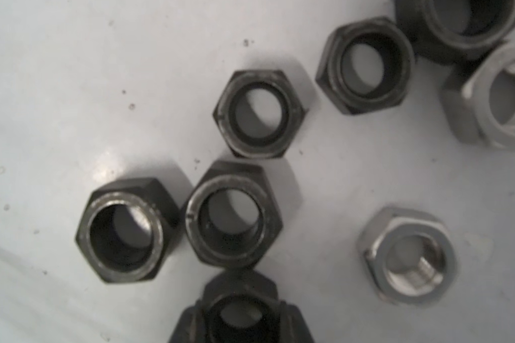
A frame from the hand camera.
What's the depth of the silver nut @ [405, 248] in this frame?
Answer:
Somewhere near 92 millimetres.
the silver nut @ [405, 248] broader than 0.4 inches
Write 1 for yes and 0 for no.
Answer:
1
